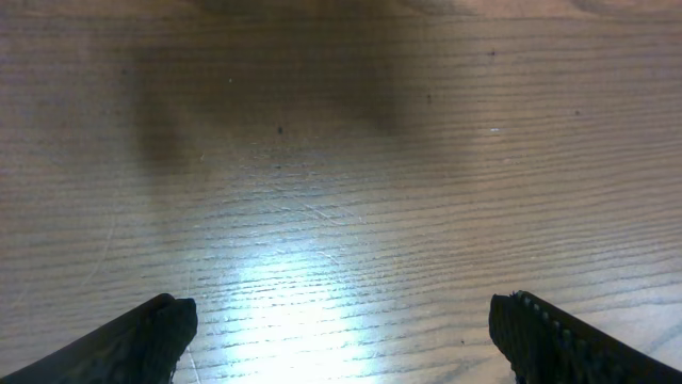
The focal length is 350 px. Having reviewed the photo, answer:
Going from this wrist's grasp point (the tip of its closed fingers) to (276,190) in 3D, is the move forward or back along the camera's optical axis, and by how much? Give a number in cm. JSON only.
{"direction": "forward", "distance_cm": 5.5}

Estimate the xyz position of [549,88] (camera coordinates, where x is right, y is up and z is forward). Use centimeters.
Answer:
(10.3, 5.2, 17.2)

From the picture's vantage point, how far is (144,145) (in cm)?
13.5

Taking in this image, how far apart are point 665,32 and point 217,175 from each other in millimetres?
240

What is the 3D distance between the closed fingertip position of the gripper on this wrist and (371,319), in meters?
0.084

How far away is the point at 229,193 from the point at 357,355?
0.338 ft

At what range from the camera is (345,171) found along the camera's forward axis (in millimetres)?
156

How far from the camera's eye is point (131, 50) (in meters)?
0.128

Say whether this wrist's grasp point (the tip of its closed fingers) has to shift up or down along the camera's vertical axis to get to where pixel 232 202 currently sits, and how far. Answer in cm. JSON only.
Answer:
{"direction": "up", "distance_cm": 3.0}

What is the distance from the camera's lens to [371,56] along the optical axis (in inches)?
5.87

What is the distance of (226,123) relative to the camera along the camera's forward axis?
140 mm

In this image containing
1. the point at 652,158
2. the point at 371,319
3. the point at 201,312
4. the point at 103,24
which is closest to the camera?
the point at 103,24

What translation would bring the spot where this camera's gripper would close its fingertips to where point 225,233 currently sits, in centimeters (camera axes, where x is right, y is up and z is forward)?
(-5.0, 1.6, 5.3)

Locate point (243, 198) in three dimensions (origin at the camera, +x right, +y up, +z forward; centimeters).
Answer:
(-4.3, -0.3, 14.7)

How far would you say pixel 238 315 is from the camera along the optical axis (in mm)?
156

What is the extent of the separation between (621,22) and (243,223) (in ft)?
0.698

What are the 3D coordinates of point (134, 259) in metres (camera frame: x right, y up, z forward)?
(-0.086, -0.028, 0.142)

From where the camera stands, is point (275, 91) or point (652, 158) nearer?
point (275, 91)

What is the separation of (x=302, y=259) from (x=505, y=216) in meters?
0.108

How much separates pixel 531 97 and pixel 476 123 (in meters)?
0.032

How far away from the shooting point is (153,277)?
145mm

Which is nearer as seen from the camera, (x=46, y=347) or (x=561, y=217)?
(x=46, y=347)

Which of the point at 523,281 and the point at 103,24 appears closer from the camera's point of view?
the point at 103,24

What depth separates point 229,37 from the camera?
0.135 metres

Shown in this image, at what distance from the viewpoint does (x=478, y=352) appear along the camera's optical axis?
0.193 m

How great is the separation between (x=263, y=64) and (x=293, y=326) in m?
0.118

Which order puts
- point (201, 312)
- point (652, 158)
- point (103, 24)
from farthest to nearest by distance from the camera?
point (652, 158) > point (201, 312) > point (103, 24)
